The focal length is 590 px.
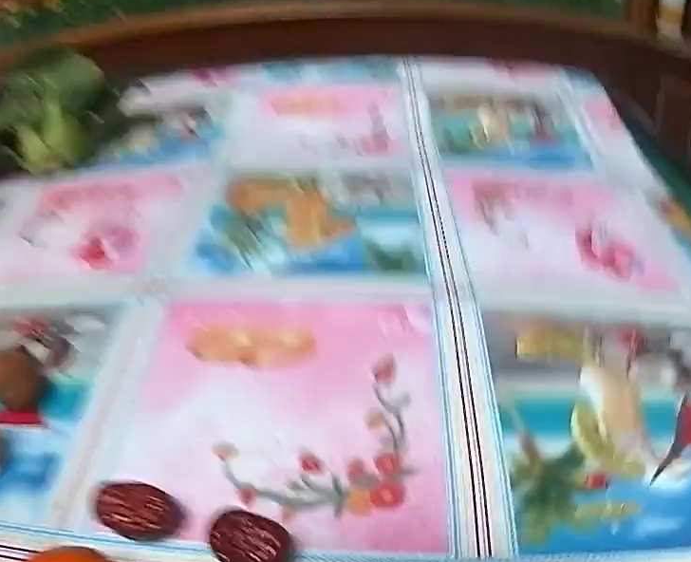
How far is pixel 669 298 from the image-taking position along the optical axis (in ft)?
0.930

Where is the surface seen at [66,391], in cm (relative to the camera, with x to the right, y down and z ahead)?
(-11.9, 4.4, 22.7)

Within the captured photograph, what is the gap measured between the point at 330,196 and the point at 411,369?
15.7cm

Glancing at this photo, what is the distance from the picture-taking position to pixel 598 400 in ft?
0.731

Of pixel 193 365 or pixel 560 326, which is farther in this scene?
pixel 560 326

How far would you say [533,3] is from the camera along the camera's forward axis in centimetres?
120.7

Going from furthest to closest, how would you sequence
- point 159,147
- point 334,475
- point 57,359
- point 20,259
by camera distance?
point 159,147 → point 20,259 → point 57,359 → point 334,475

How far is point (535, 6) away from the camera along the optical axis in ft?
3.966

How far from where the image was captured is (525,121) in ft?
1.533

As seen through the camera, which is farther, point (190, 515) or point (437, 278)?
point (437, 278)

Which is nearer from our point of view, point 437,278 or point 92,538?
point 92,538

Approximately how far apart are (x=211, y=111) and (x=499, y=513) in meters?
0.425

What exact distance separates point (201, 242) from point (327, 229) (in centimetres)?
7.1

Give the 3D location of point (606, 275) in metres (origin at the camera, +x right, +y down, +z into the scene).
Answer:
(0.142, -0.008, 0.298)

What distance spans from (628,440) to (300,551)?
13.4cm

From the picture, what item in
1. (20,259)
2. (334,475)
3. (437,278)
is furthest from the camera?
(20,259)

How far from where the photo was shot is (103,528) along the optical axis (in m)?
0.173

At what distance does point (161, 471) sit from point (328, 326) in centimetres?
9.9

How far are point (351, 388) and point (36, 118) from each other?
1.099 feet

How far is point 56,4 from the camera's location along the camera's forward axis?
3.793 feet

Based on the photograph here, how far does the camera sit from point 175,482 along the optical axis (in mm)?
190

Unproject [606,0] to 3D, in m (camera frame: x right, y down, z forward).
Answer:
(0.622, -0.697, 1.187)

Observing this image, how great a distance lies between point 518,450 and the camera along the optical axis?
0.202m
